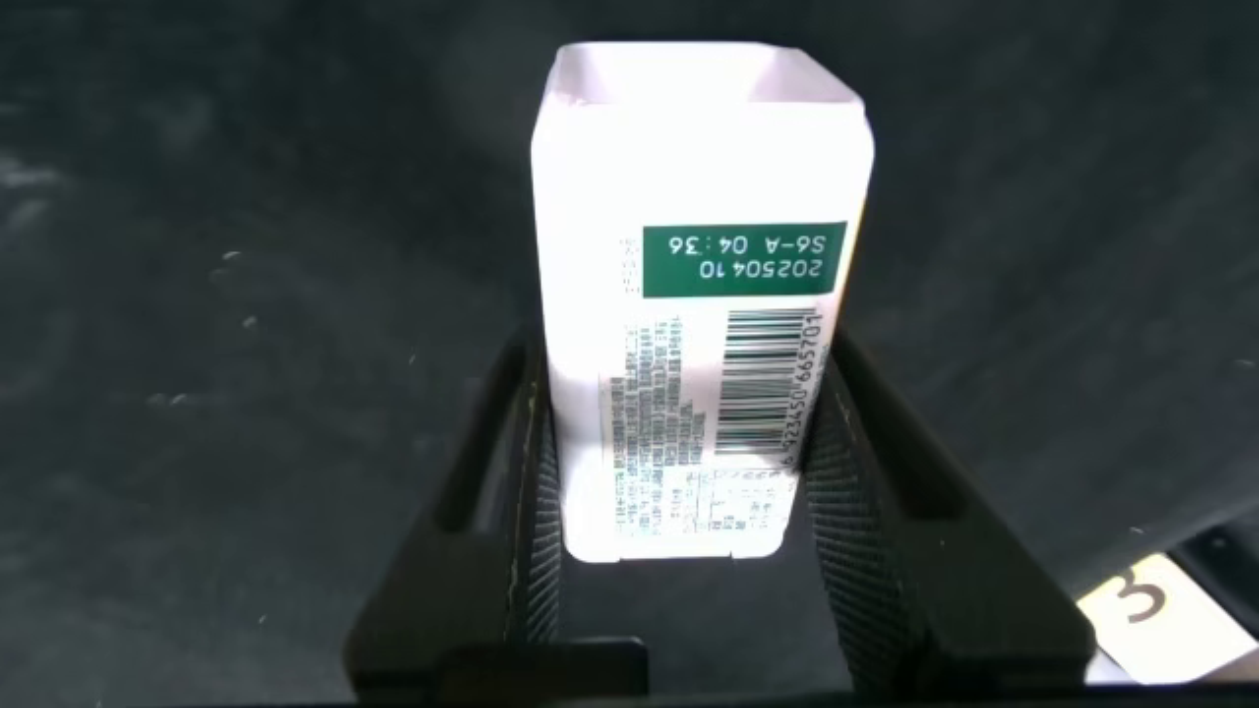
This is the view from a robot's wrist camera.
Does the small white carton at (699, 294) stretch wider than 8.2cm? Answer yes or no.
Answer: no
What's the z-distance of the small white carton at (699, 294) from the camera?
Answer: approximately 8.7cm
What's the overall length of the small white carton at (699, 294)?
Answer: approximately 8.7cm
